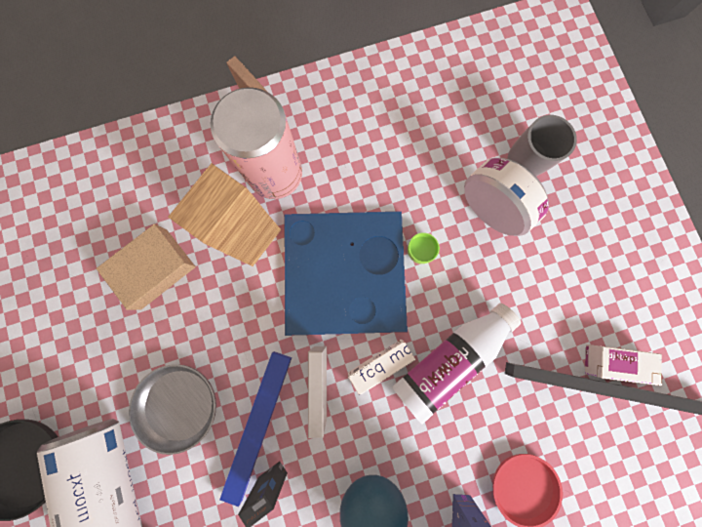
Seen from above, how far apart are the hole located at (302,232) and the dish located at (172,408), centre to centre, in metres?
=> 0.233m
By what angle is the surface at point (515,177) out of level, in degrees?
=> 14°
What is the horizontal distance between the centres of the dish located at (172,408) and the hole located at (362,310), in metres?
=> 0.226m
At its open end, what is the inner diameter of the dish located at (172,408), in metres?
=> 0.087m
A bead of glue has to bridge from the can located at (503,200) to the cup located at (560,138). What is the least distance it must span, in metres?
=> 0.035m
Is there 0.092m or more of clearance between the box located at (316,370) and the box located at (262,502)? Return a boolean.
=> false
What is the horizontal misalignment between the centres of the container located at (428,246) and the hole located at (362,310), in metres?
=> 0.098m
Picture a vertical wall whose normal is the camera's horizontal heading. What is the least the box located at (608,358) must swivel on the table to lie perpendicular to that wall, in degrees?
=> 86°
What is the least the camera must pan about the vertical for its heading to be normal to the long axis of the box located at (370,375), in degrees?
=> 31°
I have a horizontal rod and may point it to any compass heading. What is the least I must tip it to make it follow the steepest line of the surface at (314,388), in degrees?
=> 1°
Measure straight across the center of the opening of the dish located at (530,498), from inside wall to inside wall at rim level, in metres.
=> 0.067m
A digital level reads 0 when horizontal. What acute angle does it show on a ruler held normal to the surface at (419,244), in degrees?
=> 89°
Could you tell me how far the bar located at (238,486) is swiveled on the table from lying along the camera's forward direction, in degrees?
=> 16°
